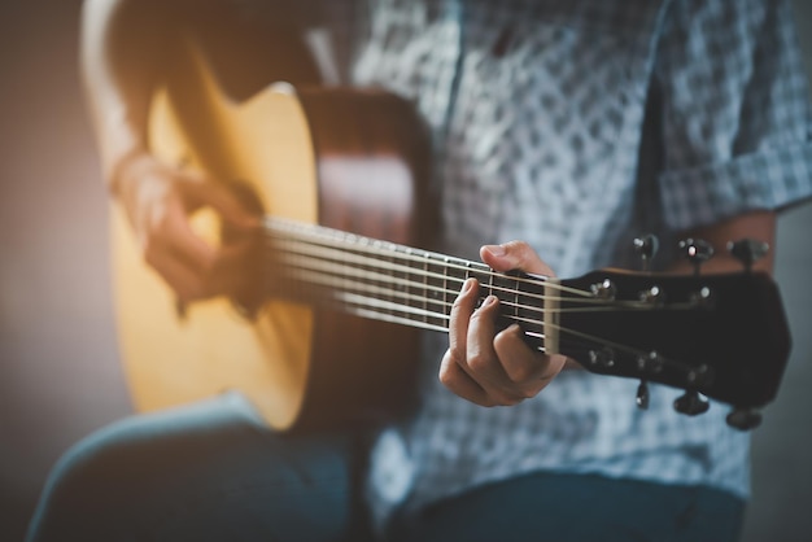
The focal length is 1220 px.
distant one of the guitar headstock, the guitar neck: The guitar neck.
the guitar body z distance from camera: 1008mm.
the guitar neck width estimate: 56mm.
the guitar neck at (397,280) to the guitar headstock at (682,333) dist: 243mm.
